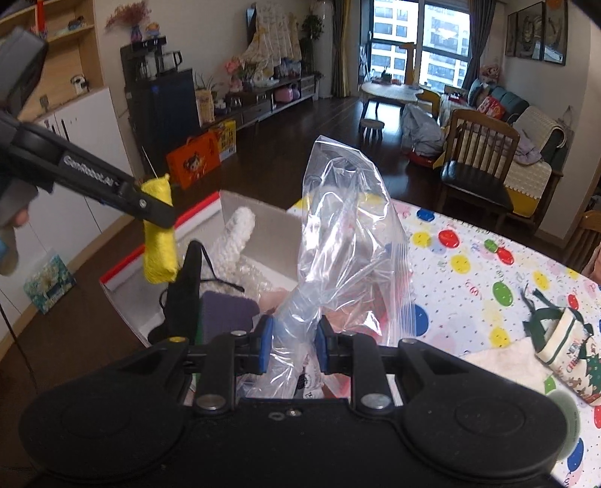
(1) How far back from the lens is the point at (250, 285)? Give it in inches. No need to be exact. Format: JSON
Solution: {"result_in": 13}
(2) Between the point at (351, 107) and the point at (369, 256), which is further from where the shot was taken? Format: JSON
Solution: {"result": "point at (351, 107)"}
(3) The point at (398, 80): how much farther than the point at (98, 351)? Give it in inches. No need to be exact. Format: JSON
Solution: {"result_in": 85}
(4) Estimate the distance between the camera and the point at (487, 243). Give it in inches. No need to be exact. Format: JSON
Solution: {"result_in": 17}
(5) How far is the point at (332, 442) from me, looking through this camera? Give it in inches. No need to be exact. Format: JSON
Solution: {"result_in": 2}
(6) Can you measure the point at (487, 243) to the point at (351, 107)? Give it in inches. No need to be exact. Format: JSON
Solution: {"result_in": 148}
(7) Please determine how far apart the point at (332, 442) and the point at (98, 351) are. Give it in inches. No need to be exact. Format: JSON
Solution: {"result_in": 56}
